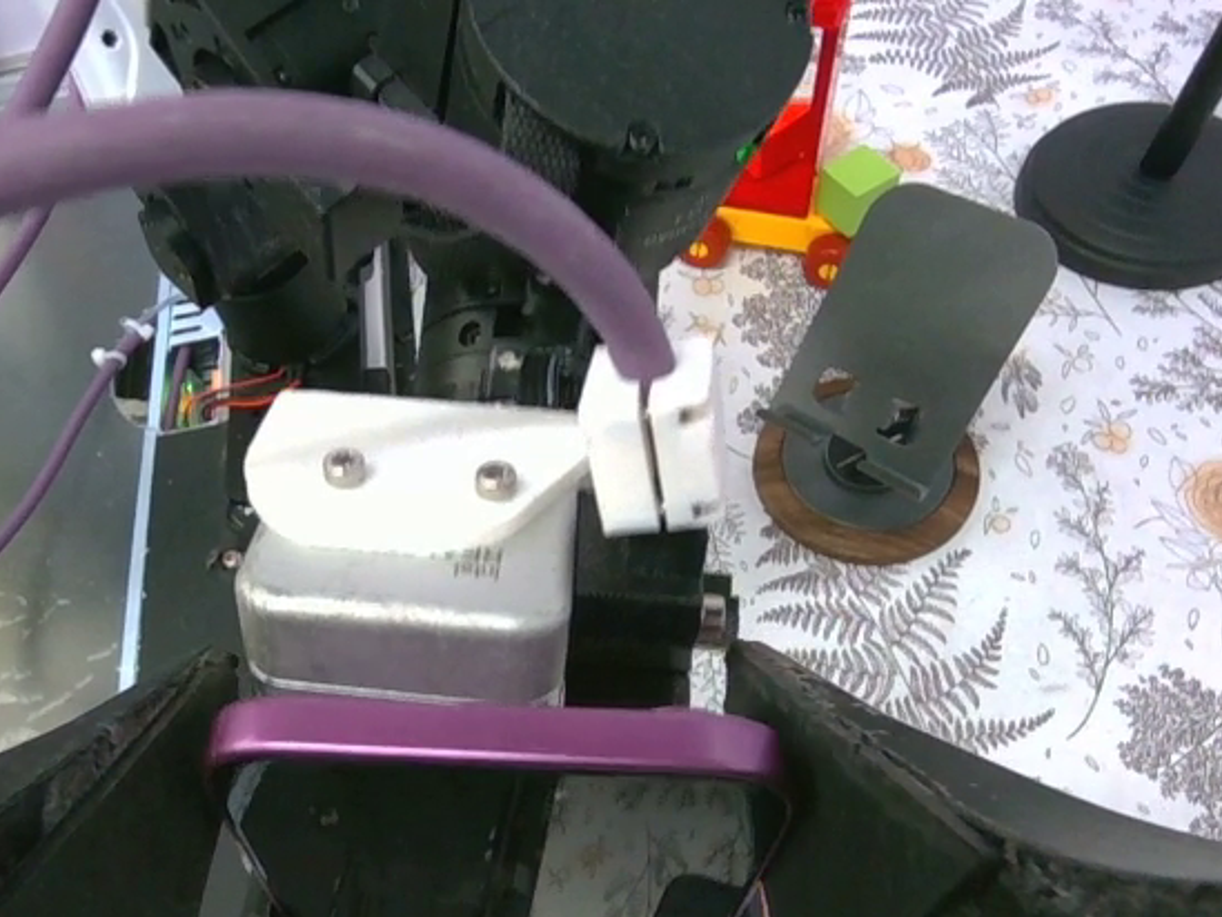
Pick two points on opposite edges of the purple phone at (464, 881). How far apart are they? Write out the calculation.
Physical span ≈ 6.9 cm
Endpoints: (256, 874), (752, 893)
Span in the image = √((752 − 256)² + (893 − 874)²) = 496 px
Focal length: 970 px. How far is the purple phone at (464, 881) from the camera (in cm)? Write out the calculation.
Depth = focal length × physical span ÷ span in the image = 970 × 6.9 ÷ 496 = 13.5 cm
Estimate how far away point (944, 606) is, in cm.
39.0
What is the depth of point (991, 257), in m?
0.328
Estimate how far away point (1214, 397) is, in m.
0.414
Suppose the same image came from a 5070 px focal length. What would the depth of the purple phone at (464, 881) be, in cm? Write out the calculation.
Depth = focal length × physical span ÷ span in the image = 5070 × 6.9 ÷ 496 = 70.5 cm
